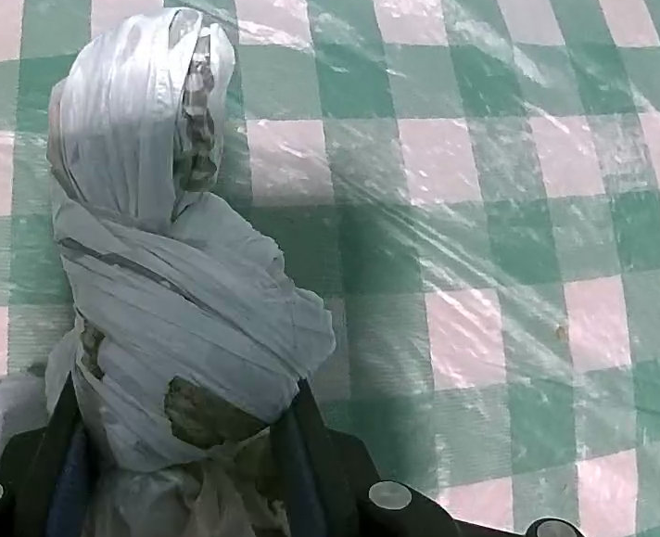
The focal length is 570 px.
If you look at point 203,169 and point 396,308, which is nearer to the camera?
point 203,169

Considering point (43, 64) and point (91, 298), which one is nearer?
point (91, 298)

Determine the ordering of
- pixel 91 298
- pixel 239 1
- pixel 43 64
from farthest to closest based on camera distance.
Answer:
pixel 239 1 → pixel 43 64 → pixel 91 298

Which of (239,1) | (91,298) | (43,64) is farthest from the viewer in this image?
(239,1)

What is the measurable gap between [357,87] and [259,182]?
2.25 inches

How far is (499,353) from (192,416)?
14.0 cm

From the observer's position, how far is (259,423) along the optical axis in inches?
4.09

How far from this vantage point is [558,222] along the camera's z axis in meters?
0.221

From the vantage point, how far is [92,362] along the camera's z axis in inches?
3.70

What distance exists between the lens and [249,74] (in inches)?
8.37

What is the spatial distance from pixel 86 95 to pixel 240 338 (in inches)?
2.13

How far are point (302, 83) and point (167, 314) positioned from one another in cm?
14.5

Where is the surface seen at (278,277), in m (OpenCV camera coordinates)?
(-0.010, 0.002, 0.111)

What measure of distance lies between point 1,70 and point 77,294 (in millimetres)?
152

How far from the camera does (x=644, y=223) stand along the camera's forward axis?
0.225 m

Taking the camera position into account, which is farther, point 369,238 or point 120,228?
point 369,238

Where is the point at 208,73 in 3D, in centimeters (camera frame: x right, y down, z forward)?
(-2.2, -3.6, 10.0)

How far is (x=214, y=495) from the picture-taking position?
0.104m

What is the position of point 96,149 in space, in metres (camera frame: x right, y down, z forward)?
(-0.042, -0.022, 0.097)

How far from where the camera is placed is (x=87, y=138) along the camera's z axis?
97mm

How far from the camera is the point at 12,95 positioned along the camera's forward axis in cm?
19.0

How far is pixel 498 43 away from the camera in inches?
9.19
